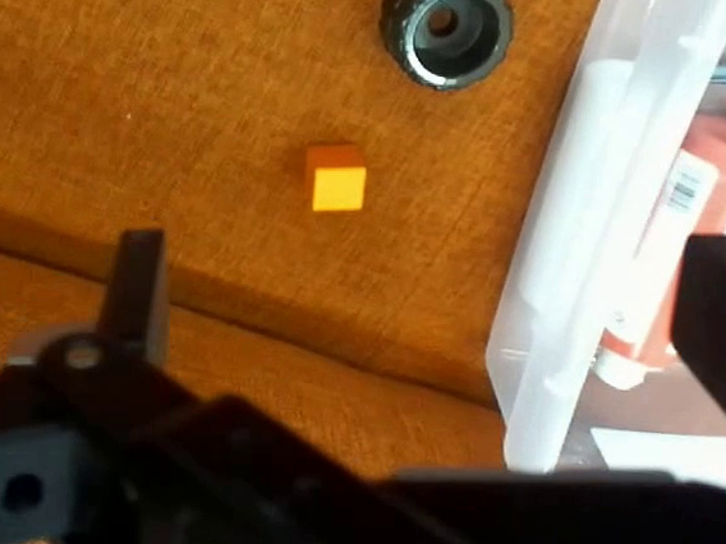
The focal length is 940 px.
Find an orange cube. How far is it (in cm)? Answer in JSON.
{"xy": [338, 187], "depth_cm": 48.0}
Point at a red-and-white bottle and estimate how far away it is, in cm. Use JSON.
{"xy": [725, 161], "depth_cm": 47.0}
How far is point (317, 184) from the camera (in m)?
0.477
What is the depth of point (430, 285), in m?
0.543
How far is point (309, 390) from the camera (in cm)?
49.7
